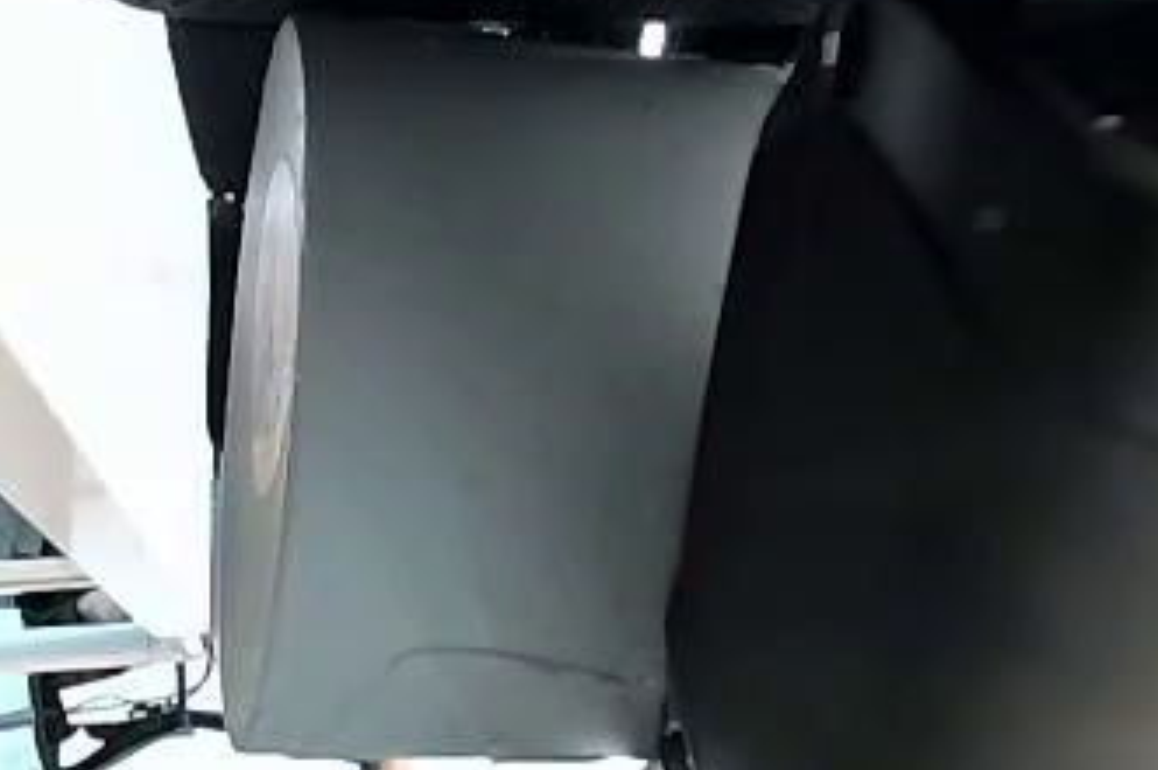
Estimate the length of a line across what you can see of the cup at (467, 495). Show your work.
Actual span ≈ 5.4 cm
Edge pixels: (434, 759), (525, 44)
Span in the image = sqrt((525 - 434)^2 + (759 - 44)^2) = 721 px
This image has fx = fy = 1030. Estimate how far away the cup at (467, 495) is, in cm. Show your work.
Depth = focal length * actual span / span in the image = 1030 * 5.4 / 721 = 7.7 cm
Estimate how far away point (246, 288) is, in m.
0.093
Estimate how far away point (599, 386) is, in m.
0.074
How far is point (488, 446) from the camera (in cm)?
7.4
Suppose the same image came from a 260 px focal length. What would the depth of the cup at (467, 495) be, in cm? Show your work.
Depth = focal length * actual span / span in the image = 260 * 5.4 / 721 = 1.9 cm
